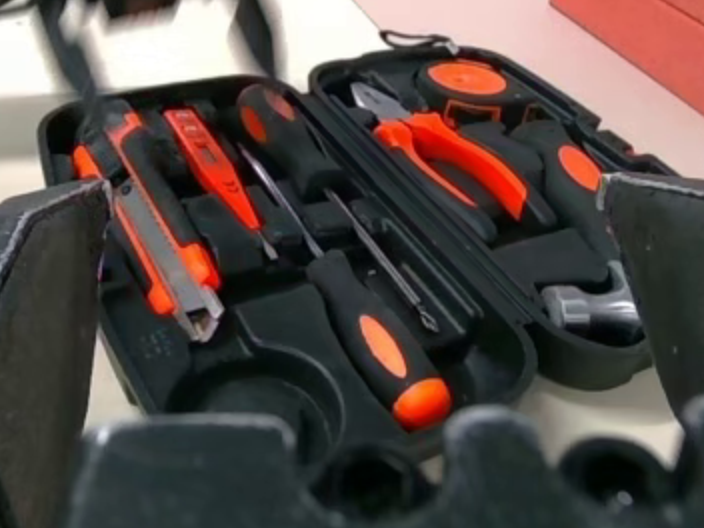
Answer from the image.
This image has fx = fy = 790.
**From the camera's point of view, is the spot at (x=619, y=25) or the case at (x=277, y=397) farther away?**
The spot at (x=619, y=25).

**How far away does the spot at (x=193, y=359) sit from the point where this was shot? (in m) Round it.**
0.29 m.

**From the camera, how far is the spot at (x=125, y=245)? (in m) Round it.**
0.32 m.

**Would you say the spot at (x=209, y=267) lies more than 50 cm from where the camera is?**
Nope.

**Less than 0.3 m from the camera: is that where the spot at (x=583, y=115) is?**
Nope.

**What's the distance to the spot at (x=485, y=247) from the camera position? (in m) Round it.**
0.35 m.

